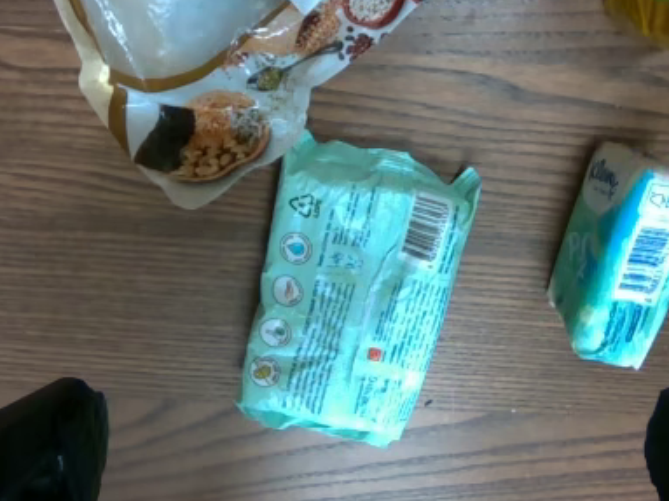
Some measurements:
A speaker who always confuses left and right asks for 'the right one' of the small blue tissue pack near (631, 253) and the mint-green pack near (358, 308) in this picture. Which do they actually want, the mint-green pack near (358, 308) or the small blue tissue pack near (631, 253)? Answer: The mint-green pack
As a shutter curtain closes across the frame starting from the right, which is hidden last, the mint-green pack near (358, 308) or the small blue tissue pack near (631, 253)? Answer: The mint-green pack
